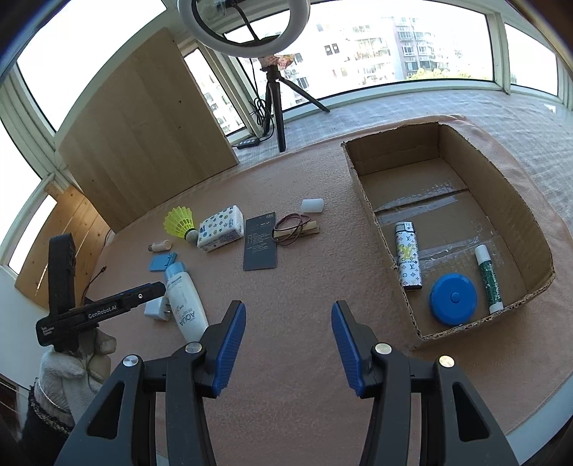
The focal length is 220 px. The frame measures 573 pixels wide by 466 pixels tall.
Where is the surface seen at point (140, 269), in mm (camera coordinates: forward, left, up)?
(411, 325, -45)

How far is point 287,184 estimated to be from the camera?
36.1cm

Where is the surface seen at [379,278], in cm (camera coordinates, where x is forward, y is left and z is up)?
(21.7, -9.7, -3.1)

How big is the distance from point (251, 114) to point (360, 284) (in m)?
0.473

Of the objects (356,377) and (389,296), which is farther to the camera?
(389,296)

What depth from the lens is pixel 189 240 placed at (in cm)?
35.6

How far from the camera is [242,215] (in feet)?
1.147

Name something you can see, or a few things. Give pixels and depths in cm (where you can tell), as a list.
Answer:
- cardboard box [380,229]: 17.6 cm
- green stick [489,280]
- blue round case [453,299]: 15.4 cm
- lighter [407,260]: 19.7 cm

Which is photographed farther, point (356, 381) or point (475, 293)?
point (475, 293)

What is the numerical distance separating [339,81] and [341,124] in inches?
7.30

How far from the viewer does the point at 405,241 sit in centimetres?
21.0

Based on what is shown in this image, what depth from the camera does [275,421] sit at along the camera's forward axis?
0.170m

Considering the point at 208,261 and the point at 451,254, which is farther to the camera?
the point at 208,261

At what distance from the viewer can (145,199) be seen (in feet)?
1.767

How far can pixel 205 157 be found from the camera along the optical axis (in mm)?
466

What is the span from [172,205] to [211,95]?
0.315 m

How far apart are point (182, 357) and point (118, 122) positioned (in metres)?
0.614

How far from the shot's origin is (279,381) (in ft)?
0.640
